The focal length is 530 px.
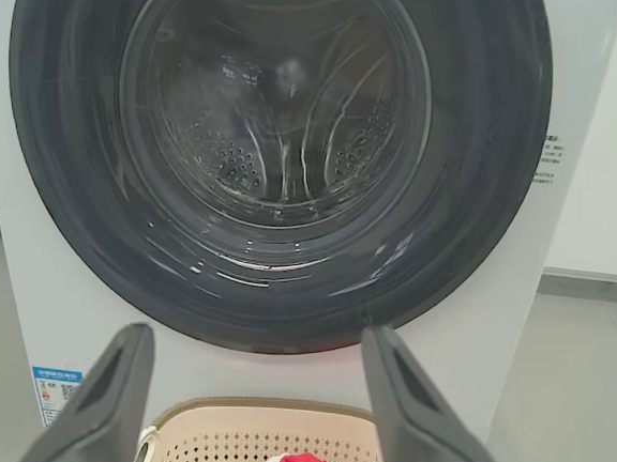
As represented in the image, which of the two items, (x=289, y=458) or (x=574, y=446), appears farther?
(x=574, y=446)

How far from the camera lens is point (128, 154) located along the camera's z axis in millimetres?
519

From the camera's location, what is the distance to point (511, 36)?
17.47 inches

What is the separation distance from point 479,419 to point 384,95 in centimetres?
39.0

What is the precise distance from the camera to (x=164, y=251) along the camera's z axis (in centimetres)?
52.8

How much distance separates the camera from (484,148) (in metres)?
0.47

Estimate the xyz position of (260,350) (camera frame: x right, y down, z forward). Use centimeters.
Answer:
(-5.1, 12.9, 55.5)

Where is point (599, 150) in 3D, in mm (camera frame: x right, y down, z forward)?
(557, -153, 1067)

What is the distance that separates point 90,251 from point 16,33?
20.8 centimetres

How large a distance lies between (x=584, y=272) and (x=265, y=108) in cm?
90.9

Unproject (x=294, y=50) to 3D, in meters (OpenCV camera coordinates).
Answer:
(-0.015, -0.168, 0.512)

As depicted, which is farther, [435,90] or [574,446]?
[574,446]

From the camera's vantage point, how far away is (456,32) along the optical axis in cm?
45.3

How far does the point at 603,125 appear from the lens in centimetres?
105.0

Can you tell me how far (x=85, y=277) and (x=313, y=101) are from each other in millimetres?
304

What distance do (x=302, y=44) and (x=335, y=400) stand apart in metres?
0.39

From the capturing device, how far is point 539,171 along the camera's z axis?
1.674 feet

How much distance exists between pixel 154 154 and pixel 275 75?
0.469 feet

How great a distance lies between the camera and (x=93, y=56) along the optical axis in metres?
0.48

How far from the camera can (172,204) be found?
0.53 meters

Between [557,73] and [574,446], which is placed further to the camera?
[574,446]
